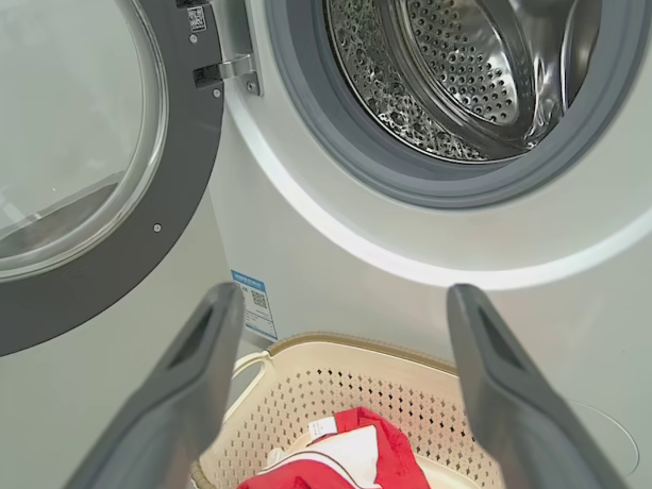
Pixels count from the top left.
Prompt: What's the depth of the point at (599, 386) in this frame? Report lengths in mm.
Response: 456 millimetres

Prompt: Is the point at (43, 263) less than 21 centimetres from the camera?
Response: no

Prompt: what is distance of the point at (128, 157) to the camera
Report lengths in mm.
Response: 462 millimetres

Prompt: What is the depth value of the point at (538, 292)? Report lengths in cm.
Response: 44.2 centimetres

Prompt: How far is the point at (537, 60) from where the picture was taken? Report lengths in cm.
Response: 72.7 centimetres

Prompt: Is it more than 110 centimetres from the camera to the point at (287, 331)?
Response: no

